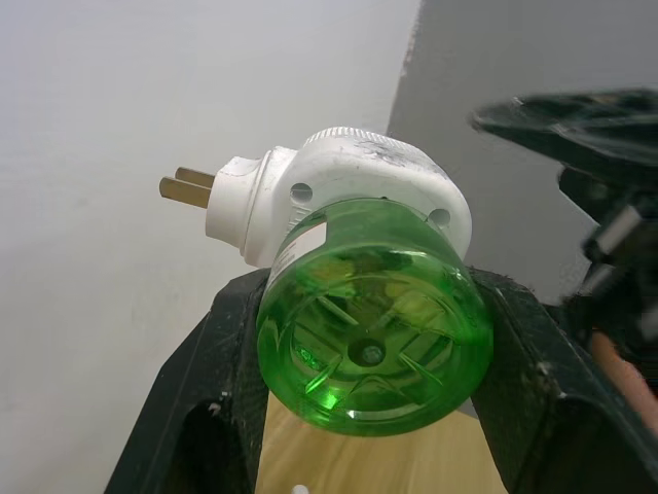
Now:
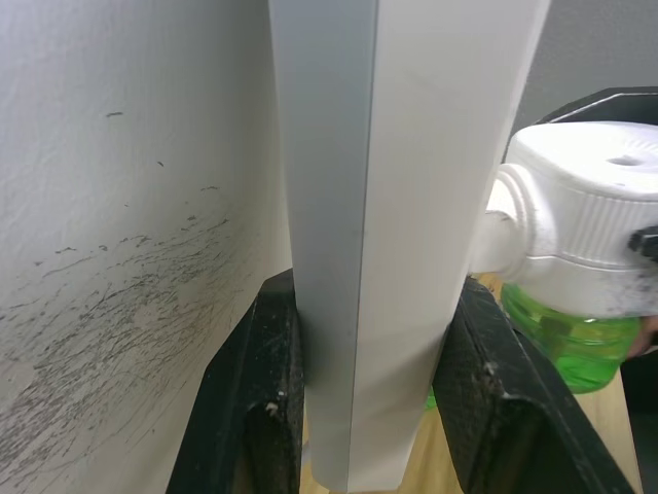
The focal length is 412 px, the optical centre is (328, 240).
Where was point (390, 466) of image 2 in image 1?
out of view
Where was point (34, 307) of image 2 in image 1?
out of view
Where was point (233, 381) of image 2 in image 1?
on the gripper
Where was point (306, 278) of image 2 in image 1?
moved
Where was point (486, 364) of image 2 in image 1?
on the gripper
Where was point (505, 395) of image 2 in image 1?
on the gripper
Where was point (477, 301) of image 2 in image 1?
on the gripper
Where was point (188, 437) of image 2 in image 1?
on the gripper
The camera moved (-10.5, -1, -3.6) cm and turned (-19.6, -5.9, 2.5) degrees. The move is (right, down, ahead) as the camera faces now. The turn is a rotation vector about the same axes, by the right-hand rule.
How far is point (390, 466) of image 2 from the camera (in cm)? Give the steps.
Match in image 1: out of view, so can't triangulate
Depth by eye ~ 10.3 cm
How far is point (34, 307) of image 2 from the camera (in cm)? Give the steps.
Match in image 1: out of view, so can't triangulate
Depth by eye ~ 7.9 cm
